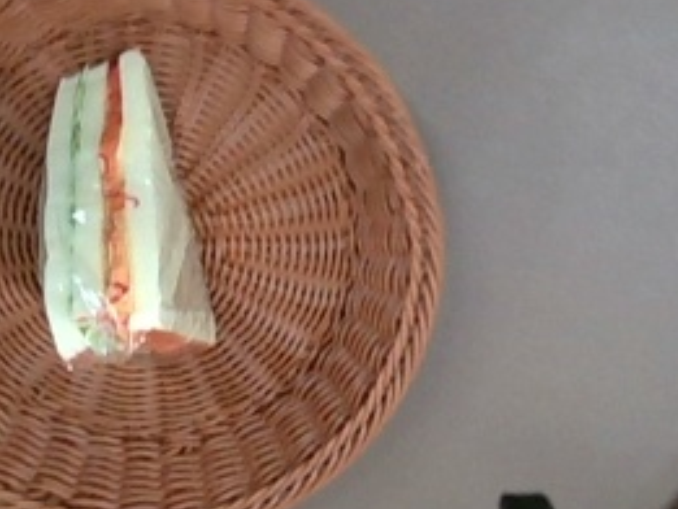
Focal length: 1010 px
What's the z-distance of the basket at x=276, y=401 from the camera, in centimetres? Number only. 54.3
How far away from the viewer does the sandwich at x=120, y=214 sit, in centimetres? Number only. 43.3
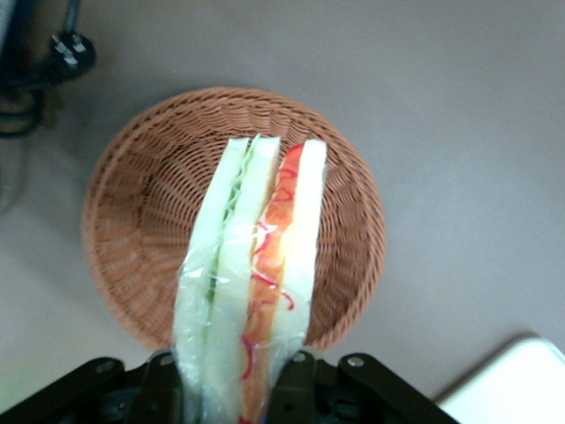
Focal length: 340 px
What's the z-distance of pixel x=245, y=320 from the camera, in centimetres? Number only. 10.9
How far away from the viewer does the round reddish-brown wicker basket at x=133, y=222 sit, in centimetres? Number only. 36.7
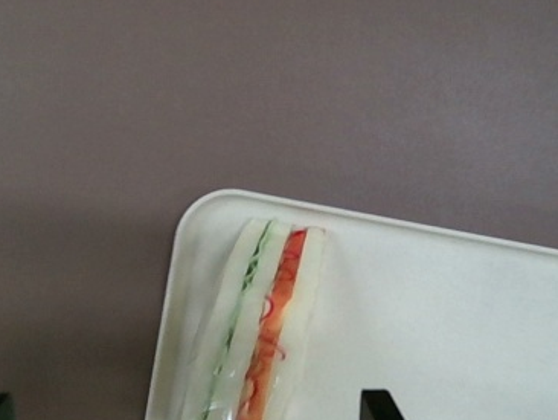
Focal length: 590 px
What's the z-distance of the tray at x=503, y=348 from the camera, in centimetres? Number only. 35.4
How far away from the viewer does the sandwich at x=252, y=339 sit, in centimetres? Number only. 32.4
